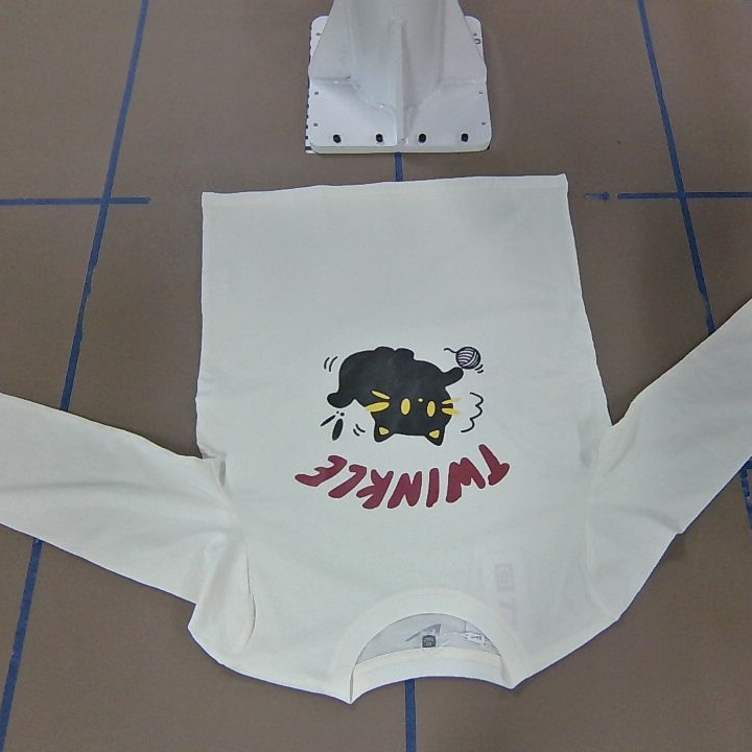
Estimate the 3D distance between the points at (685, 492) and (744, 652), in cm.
17.9
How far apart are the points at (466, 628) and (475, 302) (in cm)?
40.0
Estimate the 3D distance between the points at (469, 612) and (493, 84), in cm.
76.0
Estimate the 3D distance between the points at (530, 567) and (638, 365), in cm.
29.7
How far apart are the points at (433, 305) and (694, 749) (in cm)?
57.4
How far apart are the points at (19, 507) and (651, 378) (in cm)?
74.6
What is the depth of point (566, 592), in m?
0.782
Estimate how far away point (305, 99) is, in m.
1.066
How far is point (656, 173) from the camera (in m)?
1.042
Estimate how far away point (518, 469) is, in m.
0.841
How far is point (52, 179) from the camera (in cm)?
98.5
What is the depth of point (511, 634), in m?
0.759
